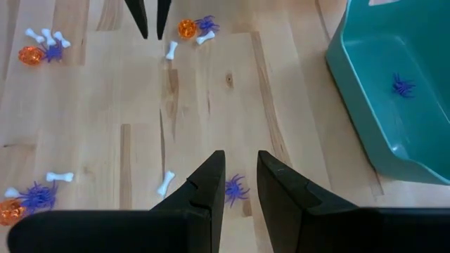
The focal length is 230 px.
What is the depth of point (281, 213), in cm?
7.5
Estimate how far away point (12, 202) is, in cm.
21.7
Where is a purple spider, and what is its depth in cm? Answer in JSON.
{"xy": [233, 190], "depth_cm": 23.6}
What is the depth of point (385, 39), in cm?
29.6
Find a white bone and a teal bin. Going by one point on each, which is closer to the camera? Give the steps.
White bone: pixel (169, 175), depth ≈ 23.5 cm
Teal bin: pixel (388, 53), depth ≈ 29.2 cm
Compare the depths: 23.5 < 29.2
Closer: white bone
